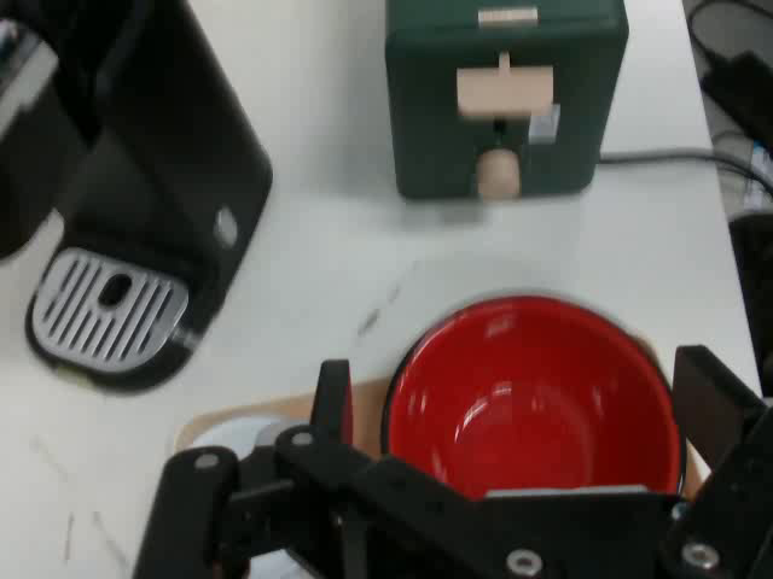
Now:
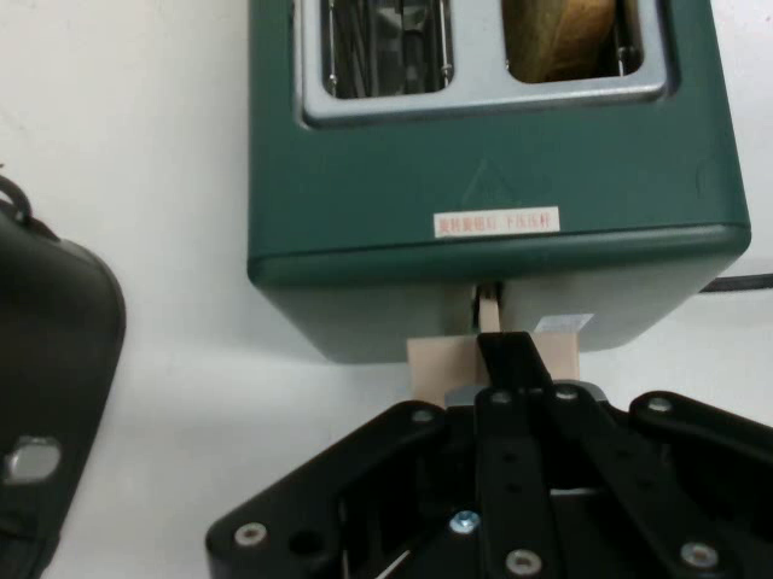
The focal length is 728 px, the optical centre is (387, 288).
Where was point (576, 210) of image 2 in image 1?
[547, 15]
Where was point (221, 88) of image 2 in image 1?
[334, 52]
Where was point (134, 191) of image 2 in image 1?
[277, 108]
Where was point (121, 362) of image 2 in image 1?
[267, 201]
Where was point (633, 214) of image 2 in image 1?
[574, 16]
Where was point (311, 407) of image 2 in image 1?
[388, 226]
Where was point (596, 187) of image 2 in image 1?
[556, 6]
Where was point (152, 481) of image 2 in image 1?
[286, 267]
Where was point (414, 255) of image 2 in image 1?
[469, 34]
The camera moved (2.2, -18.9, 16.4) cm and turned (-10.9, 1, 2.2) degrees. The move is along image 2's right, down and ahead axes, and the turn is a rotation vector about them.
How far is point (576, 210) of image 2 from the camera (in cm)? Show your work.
Match in image 1: (547, 15)
Lens distortion: small
Corrected for the turn = (547, 15) rotated by (10.9, -1, -2.2) degrees = (534, -162)
Disparity in y = -162 - 210 = -372 px
Pixels from centre = -162 - 288 = -450 px
Depth = (focal length * move down - pixels from centre * move ahead) / disparity = (728 * (-18.9) - (-450) * 16.4) / (-372) = (-13759.2 - (-7380)) / (-372) = -6379.2 / (-372) = 17.1 cm
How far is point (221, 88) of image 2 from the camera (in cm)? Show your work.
Match in image 1: (334, 52)
Lens distortion: small
Corrected for the turn = (334, 52) rotated by (10.9, -1, -2.2) degrees = (303, -111)
Disparity in y = -111 - 88 = -199 px
Pixels from centre = -111 - 288 = -399 px
Depth = (focal length * move down - pixels from centre * move ahead) / disparity = (728 * (-18.9) - (-399) * 16.4) / (-199) = (-13759.2 - (-6543.6)) / (-199) = -7215.6 / (-199) = 36.3 cm
